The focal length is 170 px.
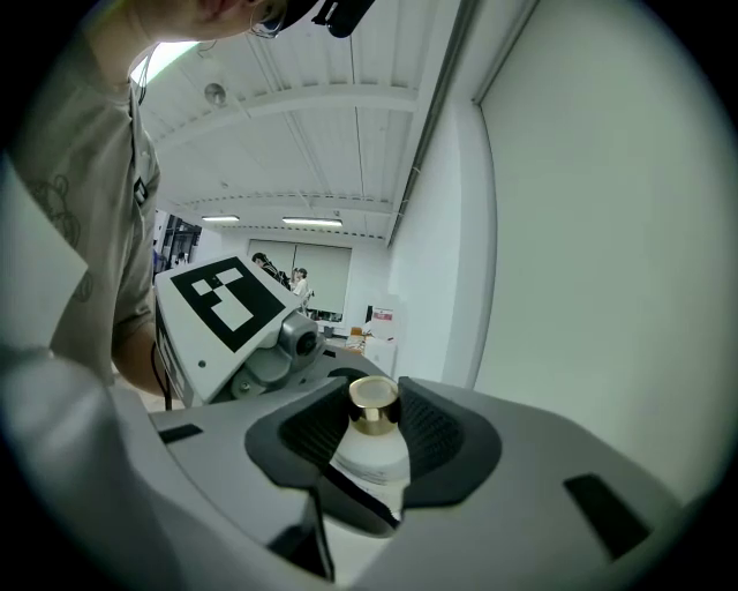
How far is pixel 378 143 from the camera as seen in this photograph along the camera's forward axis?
1.53 meters

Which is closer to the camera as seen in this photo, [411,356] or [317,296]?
[411,356]

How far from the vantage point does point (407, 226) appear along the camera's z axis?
215.4 centimetres

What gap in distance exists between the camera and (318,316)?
16.199 feet

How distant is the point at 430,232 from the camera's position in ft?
3.56

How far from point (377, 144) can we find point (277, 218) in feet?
11.75

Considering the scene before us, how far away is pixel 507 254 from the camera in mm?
541

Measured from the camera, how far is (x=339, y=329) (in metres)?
4.76

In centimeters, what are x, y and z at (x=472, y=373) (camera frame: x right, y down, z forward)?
(41.0, 32.2, 62.4)

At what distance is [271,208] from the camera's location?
3.01 m

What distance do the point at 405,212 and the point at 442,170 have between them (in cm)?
175.4

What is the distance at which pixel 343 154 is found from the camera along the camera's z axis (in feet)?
5.71

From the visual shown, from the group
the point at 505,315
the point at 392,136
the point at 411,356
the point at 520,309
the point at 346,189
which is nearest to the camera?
the point at 520,309

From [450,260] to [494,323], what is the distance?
0.32m

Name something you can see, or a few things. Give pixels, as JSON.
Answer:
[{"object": "gold cap", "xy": [371, 405]}]

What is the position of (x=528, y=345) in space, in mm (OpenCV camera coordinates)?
(454, 148, 396)

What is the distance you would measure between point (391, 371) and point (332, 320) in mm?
3489

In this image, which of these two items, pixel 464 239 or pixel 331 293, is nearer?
pixel 464 239
